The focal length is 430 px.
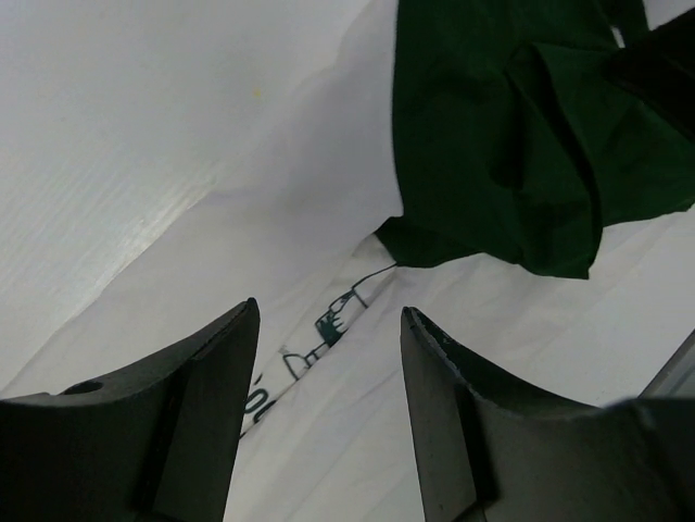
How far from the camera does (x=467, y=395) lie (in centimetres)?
7.5

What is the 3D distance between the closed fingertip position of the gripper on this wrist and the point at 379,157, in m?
0.145

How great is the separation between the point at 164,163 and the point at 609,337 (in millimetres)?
367

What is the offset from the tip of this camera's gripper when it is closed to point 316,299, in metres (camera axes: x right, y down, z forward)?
(-0.014, 0.007, 0.142)

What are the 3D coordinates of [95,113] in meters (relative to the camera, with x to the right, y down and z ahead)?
(-0.148, -0.089, 0.249)

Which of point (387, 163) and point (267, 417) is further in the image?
point (267, 417)

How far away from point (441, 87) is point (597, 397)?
29.0 cm

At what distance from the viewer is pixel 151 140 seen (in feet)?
0.843

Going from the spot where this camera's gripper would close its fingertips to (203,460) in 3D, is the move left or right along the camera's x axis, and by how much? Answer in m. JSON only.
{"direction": "left", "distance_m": 0.026}

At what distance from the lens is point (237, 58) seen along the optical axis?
26.0 centimetres

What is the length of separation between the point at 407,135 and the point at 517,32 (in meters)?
0.103

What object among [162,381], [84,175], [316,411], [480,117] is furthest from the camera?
[316,411]

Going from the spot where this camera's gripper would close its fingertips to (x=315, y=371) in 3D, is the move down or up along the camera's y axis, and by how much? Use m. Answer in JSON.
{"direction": "down", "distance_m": 0.058}

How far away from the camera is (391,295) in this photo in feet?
0.976

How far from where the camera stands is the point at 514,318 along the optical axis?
32.5 centimetres

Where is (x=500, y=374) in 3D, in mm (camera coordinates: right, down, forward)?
(32, 23, 87)

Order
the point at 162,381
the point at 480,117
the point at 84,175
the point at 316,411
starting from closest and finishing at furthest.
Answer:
the point at 162,381 < the point at 84,175 < the point at 480,117 < the point at 316,411

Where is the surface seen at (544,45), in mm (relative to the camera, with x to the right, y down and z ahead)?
(132, -145, 278)

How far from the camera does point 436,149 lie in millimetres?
266

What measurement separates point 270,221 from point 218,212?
0.108 feet

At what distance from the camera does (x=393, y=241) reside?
0.287 m

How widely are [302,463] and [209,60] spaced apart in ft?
0.922

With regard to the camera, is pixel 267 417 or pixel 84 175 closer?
pixel 84 175

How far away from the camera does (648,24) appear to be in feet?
1.034

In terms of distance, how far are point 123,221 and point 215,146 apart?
0.073 metres

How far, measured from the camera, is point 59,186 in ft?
0.822

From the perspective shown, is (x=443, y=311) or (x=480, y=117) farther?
(x=443, y=311)
